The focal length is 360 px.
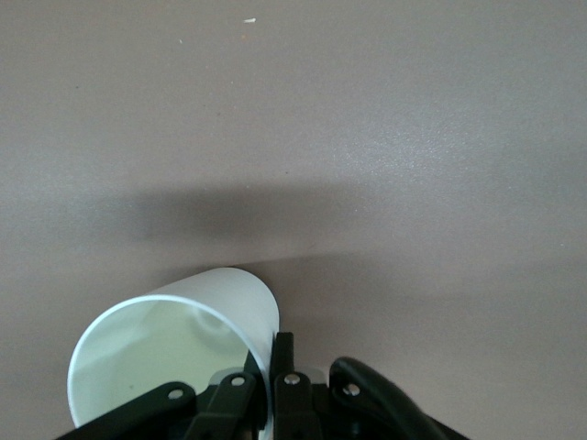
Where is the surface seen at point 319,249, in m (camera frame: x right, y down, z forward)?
(0.013, 0.016, 0.200)

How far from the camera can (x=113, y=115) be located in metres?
0.20

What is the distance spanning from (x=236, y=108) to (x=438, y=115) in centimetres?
10.9

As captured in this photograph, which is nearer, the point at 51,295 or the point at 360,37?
the point at 360,37

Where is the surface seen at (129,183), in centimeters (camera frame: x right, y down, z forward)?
(-9.6, -2.2, 20.4)

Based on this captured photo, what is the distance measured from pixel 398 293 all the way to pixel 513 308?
2.50 inches

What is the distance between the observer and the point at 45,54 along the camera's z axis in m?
0.20

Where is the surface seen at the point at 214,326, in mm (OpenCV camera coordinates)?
(-49, 64, 214)

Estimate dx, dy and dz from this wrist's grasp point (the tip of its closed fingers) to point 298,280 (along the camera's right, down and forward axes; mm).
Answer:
(12, -26, 39)

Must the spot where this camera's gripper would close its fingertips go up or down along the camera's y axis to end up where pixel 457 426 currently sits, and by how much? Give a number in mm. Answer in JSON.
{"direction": "down", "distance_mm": 60}

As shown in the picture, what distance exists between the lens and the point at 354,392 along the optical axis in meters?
0.11

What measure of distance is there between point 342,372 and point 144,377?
10.5 centimetres

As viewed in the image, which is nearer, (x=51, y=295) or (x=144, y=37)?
(x=144, y=37)

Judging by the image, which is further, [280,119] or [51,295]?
[51,295]

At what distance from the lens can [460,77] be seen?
184 mm

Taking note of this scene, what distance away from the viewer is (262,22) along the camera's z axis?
18.9cm

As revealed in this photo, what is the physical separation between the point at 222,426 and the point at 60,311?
18.1 centimetres

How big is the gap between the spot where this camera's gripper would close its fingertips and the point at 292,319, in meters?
0.04

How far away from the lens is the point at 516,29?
7.07 inches

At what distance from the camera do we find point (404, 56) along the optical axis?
185mm

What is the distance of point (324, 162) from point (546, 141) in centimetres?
11.7

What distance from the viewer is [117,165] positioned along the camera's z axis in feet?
0.67

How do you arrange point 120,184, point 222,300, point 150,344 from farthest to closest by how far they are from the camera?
1. point 120,184
2. point 150,344
3. point 222,300

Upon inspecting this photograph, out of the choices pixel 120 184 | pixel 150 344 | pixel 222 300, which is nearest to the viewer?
pixel 222 300

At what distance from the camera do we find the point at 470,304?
7.75 inches

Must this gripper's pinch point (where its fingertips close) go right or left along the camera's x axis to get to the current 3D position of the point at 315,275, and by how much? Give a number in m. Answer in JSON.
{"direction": "right", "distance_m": 0.022}

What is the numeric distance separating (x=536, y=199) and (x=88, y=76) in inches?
10.08
